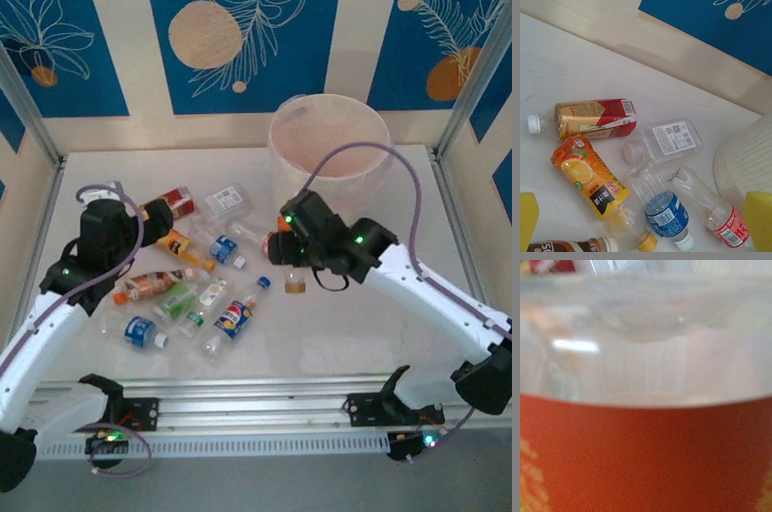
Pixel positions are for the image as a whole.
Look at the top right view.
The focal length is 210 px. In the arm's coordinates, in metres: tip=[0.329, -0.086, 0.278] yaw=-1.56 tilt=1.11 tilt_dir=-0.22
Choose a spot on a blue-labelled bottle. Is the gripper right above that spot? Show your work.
Blue-labelled bottle: pixel (663, 207)
Spot straight below the gripper: (567, 244)
Error right in the picture ~ 0.132 m
Error up in the picture ~ 0.054 m
Picture right, in the arm's axes = (cos(yaw), sin(yaw)) = (cos(-1.56), sin(-1.56)) = (0.011, -1.000)
Picture up, in the arm's axes = (-sin(yaw), cos(yaw)) = (1.000, 0.011)
Move = error right * picture right + error up * picture up = 0.132 * (0.011, -1.000) + 0.054 * (1.000, 0.011) = (0.055, -0.131) m
Goal = tip + move = (0.329, -0.086) + (0.055, -0.131) = (0.384, -0.217) m
Length of the move = sqrt(0.055**2 + (-0.131)**2) = 0.142 m
Lined up (within 0.02 m)? 0.142 >= 0.02, so no
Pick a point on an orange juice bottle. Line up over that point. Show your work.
Orange juice bottle: pixel (592, 181)
Spot straight below the gripper: (567, 244)
Error right in the picture ~ 0.018 m
Error up in the picture ~ 0.079 m
Picture right, in the arm's axes = (cos(yaw), sin(yaw)) = (cos(-1.56), sin(-1.56)) = (0.011, -1.000)
Picture up, in the arm's axes = (-sin(yaw), cos(yaw)) = (1.000, 0.011)
Move = error right * picture right + error up * picture up = 0.018 * (0.011, -1.000) + 0.079 * (1.000, 0.011) = (0.079, -0.017) m
Goal = tip + move = (0.329, -0.086) + (0.079, -0.017) = (0.408, -0.103) m
Length of the move = sqrt(0.079**2 + (-0.017)**2) = 0.081 m
Lined up before moving (within 0.02 m)? 0.081 >= 0.02, so no
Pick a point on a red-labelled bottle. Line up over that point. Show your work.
Red-labelled bottle: pixel (715, 207)
Spot straight below the gripper: (567, 244)
Error right in the picture ~ 0.245 m
Error up in the picture ~ 0.065 m
Picture right, in the arm's axes = (cos(yaw), sin(yaw)) = (cos(-1.56), sin(-1.56)) = (0.011, -1.000)
Picture up, in the arm's axes = (-sin(yaw), cos(yaw)) = (1.000, 0.011)
Move = error right * picture right + error up * picture up = 0.245 * (0.011, -1.000) + 0.065 * (1.000, 0.011) = (0.068, -0.244) m
Goal = tip + move = (0.329, -0.086) + (0.068, -0.244) = (0.397, -0.330) m
Length of the move = sqrt(0.068**2 + (-0.244)**2) = 0.253 m
Lined up before moving (within 0.02 m)? 0.253 >= 0.02, so no
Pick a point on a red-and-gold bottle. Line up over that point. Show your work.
Red-and-gold bottle: pixel (592, 119)
Spot straight below the gripper: (567, 244)
Error right in the picture ~ 0.003 m
Error up in the picture ~ 0.179 m
Picture right, in the arm's axes = (cos(yaw), sin(yaw)) = (cos(-1.56), sin(-1.56)) = (0.011, -1.000)
Picture up, in the arm's axes = (-sin(yaw), cos(yaw)) = (1.000, 0.011)
Move = error right * picture right + error up * picture up = 0.003 * (0.011, -1.000) + 0.179 * (1.000, 0.011) = (0.179, -0.001) m
Goal = tip + move = (0.329, -0.086) + (0.179, -0.001) = (0.508, -0.087) m
Length of the move = sqrt(0.179**2 + (-0.001)**2) = 0.179 m
Lined up before moving (within 0.02 m)? 0.179 >= 0.02, so no
